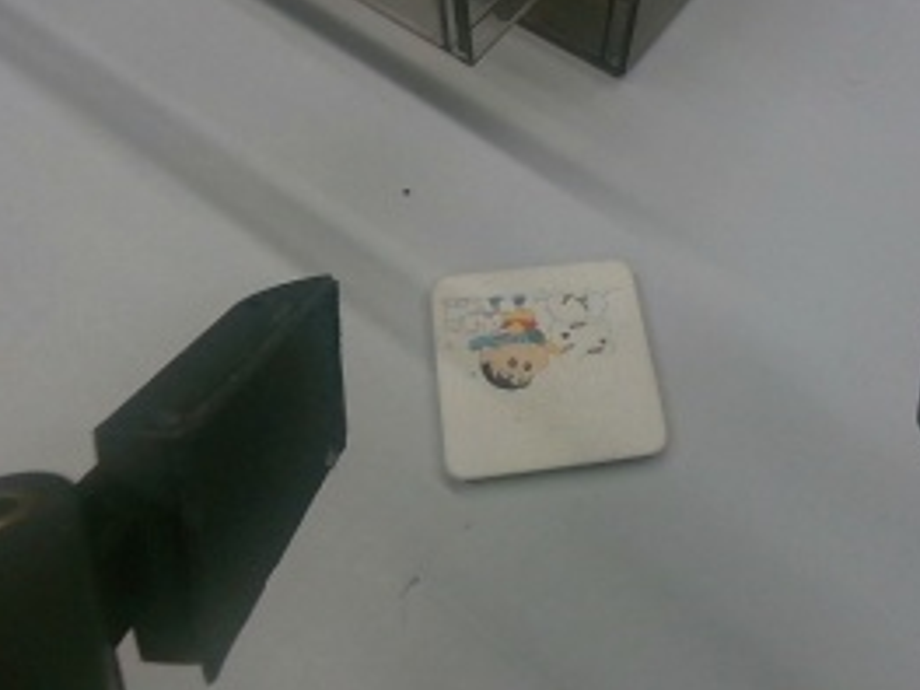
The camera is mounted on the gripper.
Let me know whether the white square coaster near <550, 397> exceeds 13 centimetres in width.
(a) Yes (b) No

(b)

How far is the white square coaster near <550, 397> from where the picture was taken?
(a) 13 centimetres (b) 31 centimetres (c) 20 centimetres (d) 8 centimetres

(c)

